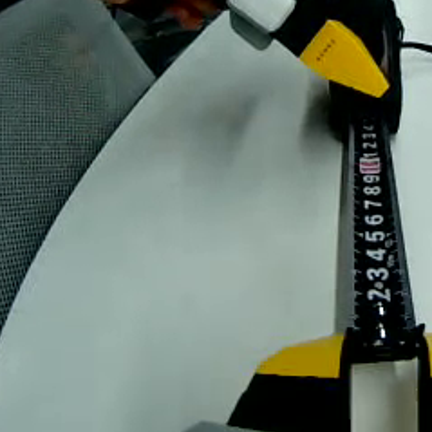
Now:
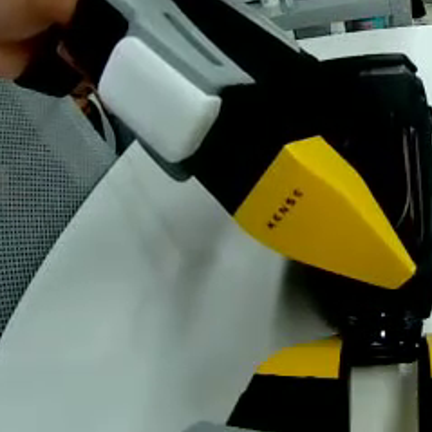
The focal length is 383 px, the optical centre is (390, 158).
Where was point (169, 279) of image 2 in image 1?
[219, 134]
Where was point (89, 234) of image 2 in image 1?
[145, 122]
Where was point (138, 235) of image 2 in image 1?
[189, 116]
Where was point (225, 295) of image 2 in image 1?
[262, 136]
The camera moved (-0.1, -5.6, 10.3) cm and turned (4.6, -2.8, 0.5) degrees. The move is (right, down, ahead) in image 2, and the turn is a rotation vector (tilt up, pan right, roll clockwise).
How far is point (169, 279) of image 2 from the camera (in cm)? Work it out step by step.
Same point in image 1: (219, 134)
Lens distortion: too large to triangulate
Depth by eye ≈ 16.1 cm
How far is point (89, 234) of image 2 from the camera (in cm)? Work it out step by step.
Same point in image 1: (145, 122)
Lens distortion: too large to triangulate
Depth by eye ≈ 18.9 cm
